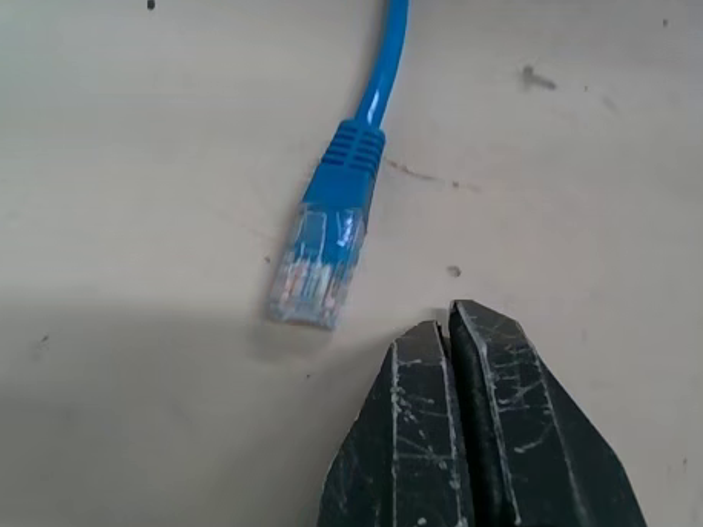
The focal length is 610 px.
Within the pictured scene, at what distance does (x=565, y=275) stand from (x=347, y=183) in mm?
43

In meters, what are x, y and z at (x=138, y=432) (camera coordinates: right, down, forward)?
(-0.034, 0.027, 0.098)

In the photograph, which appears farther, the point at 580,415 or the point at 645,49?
the point at 645,49

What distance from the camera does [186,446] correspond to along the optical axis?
0.316ft

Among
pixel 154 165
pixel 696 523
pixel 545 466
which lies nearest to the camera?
pixel 545 466

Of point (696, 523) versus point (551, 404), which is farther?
point (696, 523)

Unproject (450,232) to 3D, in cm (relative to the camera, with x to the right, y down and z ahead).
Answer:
(1.8, -0.6, 11.2)

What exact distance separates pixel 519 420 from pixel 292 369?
1.81 inches

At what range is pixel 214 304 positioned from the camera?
0.352 feet

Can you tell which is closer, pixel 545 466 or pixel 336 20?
pixel 545 466

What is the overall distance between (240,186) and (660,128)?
0.276 feet

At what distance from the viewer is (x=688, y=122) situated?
0.121 metres

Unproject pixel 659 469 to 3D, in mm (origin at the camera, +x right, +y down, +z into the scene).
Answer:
(49, 33, 91)

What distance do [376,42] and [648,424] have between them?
0.092 metres

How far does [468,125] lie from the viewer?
12.2 centimetres

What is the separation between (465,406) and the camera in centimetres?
7.2

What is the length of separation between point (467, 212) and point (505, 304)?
0.019m

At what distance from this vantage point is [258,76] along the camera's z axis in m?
0.129

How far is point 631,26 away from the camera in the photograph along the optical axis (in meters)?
0.132

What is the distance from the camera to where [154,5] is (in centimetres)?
14.0

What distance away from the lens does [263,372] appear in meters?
0.101

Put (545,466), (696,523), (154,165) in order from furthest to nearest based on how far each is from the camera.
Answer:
(154,165)
(696,523)
(545,466)
